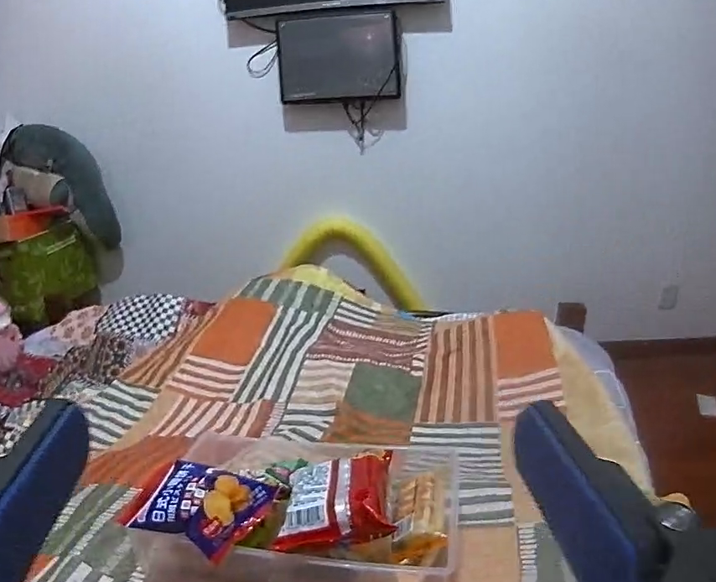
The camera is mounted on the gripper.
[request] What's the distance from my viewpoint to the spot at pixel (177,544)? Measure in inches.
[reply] 13.7 in
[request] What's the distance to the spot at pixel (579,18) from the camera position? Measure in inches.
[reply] 57.1 in
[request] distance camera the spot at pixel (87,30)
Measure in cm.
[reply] 162.6 cm
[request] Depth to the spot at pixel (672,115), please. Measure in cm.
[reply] 151.8 cm
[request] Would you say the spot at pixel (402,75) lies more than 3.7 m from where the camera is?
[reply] nope
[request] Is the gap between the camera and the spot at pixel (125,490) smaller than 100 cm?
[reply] yep
